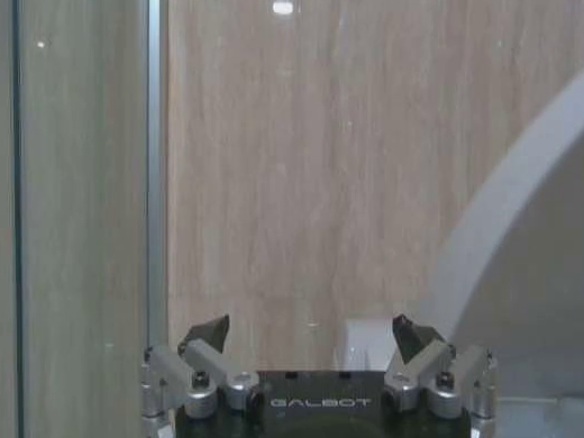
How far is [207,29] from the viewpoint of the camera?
750 millimetres

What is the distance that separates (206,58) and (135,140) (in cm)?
18.9

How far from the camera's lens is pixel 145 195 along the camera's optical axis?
2.300 feet

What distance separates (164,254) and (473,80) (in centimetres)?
68.6

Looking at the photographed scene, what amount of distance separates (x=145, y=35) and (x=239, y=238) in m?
0.35

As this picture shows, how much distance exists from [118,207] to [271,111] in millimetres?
326

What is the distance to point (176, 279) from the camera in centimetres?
73.6

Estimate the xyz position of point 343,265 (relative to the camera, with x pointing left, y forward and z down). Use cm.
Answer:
(-10.3, 74.6, 7.2)

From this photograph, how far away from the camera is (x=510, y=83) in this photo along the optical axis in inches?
29.27

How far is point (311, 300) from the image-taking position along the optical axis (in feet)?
2.44

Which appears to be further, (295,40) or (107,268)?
(295,40)

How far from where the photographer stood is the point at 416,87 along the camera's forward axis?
755 mm

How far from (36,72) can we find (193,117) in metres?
0.32

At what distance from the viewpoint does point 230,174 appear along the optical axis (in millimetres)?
747

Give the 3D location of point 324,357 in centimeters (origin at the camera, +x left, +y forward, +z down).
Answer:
(-6.3, 73.6, 21.0)

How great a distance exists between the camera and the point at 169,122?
74.3cm

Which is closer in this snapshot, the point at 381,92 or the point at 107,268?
the point at 107,268

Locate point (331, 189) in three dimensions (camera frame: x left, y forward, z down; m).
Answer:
(-0.080, 0.753, -0.046)

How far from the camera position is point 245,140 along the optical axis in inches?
29.52

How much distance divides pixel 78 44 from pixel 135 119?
0.567ft
